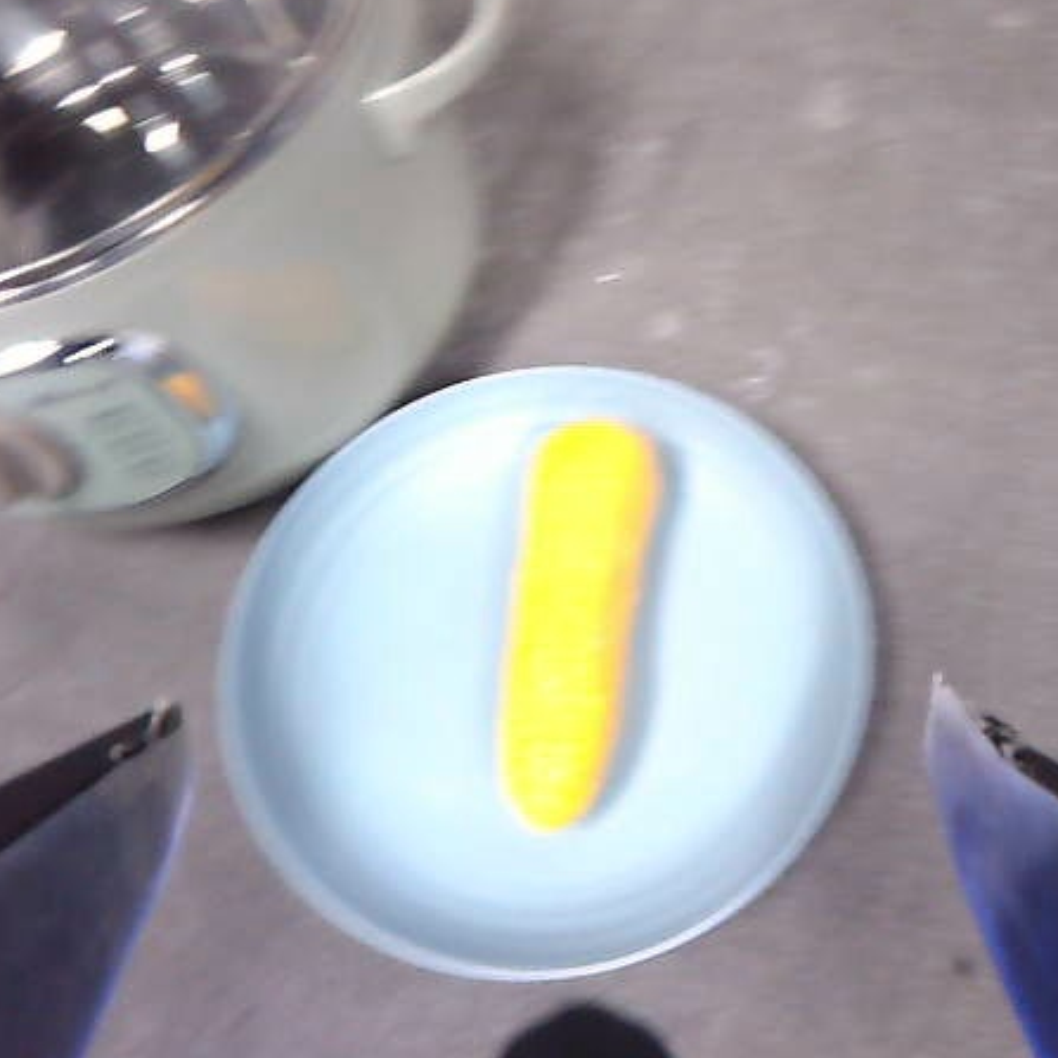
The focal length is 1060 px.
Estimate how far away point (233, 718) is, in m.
0.332
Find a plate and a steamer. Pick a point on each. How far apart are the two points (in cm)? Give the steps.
Plate: at (763, 675), depth: about 33.0 cm
Steamer: at (150, 247), depth: about 28.7 cm
Gap across the image: about 21.0 cm
Depth gap = 33.0 - 28.7 = 4.3 cm
Straight-line distance = sqrt(gap across the image^2 + depth gap^2) = sqrt(21.0^2 + 4.3^2) = 21.4 cm
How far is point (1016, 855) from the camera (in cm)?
9.2
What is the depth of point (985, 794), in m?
0.097
